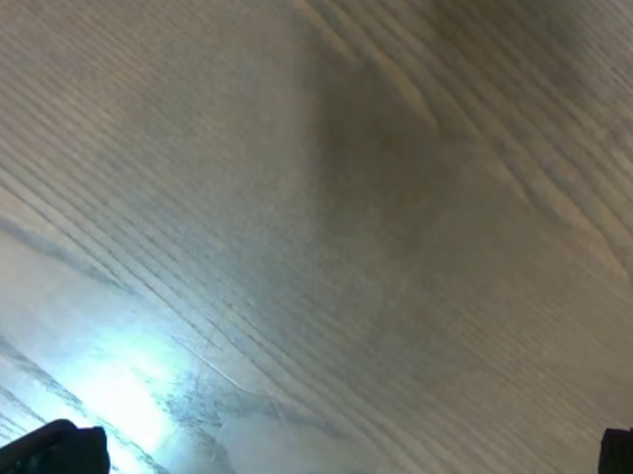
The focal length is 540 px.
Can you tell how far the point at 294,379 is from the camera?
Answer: 32.0cm, roughly.
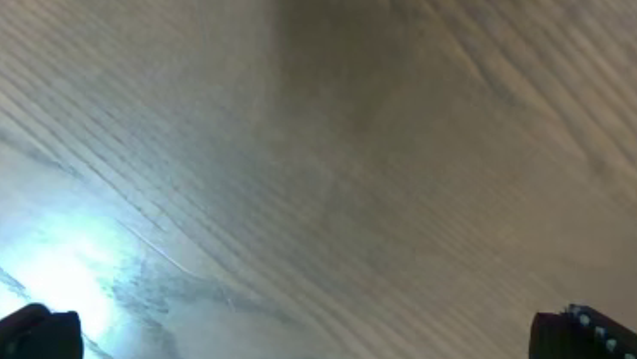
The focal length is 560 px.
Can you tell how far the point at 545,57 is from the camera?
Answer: 34.4cm, roughly.
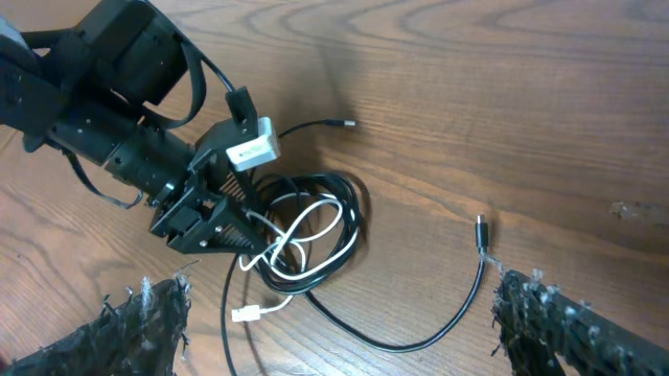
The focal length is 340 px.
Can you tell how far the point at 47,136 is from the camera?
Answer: 24.1cm, roughly.
